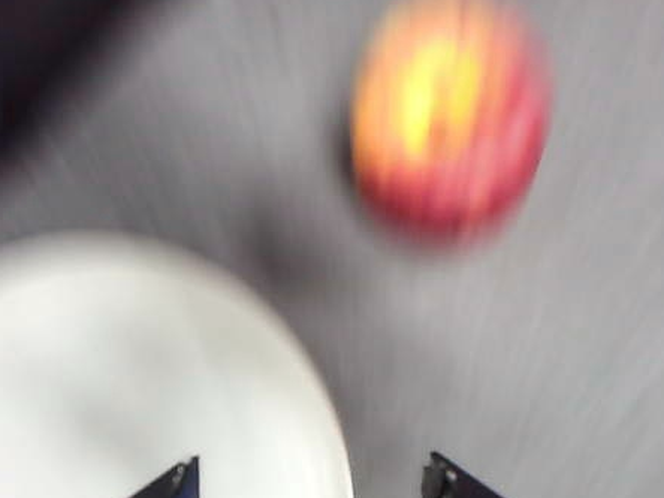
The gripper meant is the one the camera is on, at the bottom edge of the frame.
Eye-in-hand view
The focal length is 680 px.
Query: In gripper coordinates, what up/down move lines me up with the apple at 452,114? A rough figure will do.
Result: Up: 0.06 m
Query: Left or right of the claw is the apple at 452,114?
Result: Right
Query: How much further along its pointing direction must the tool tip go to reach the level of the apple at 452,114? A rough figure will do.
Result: Roughly 0.15 m
